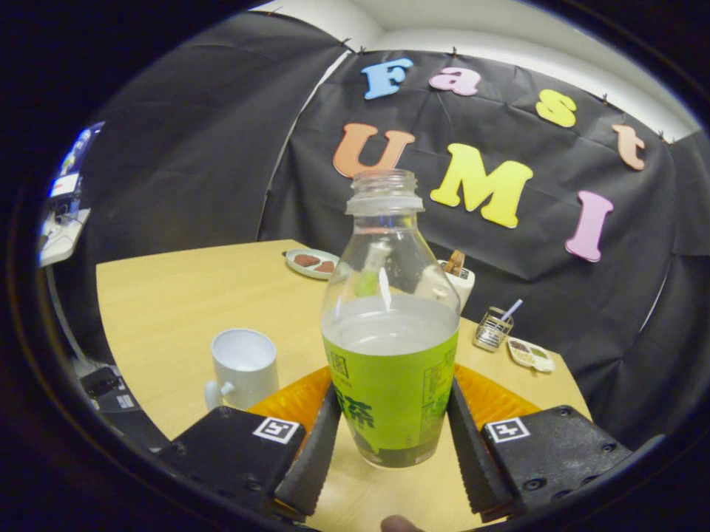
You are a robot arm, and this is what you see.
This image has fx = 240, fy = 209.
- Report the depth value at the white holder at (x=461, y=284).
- Approx. 19 in
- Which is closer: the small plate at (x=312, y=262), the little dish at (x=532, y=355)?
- The little dish
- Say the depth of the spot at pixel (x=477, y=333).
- Approx. 20 in
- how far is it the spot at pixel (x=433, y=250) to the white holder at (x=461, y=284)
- Approx. 12 in
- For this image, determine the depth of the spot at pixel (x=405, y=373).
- Approx. 3 in
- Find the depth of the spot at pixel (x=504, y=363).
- Approx. 17 in
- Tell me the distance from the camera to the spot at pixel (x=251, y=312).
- Approx. 18 in
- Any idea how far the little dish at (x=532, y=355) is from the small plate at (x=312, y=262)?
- Approx. 29 in
